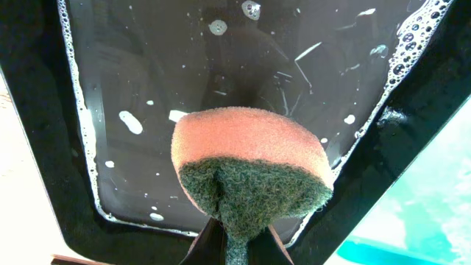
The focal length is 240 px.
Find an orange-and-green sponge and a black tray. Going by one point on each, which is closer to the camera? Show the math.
Orange-and-green sponge: at (250, 159), depth ~ 6.5 cm
Black tray: at (37, 147), depth ~ 12.5 cm
Depths: 6.5 < 12.5
Answer: orange-and-green sponge
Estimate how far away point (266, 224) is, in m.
0.074
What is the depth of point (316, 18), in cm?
10.9
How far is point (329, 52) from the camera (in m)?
0.117
